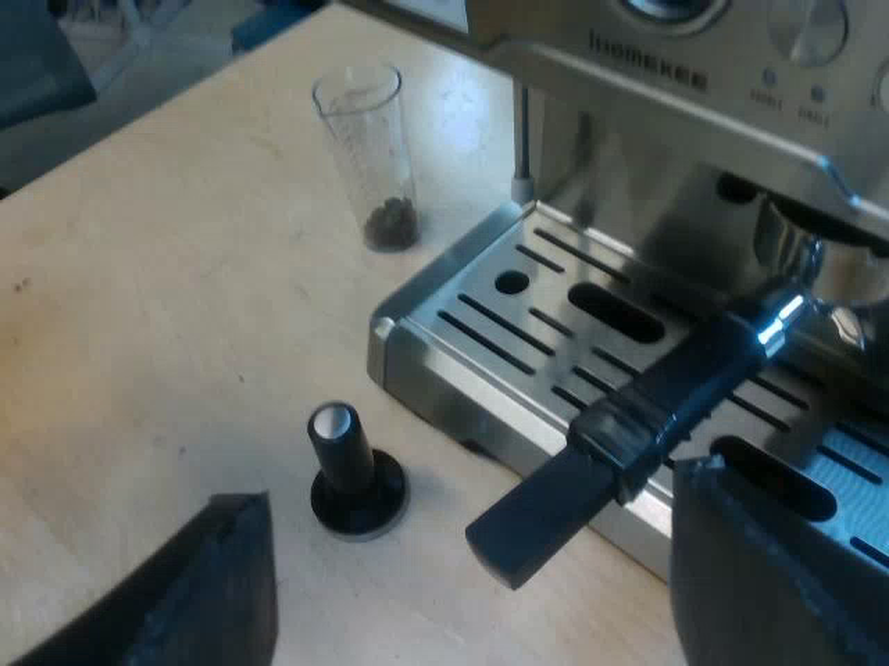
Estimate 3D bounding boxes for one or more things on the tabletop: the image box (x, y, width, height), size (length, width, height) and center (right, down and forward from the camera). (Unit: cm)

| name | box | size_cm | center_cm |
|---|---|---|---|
| black coffee tamper | [307, 402, 101, 139] | [4.7, 3.9, 7.2] | [-4.4, 6.9, 41.4] |

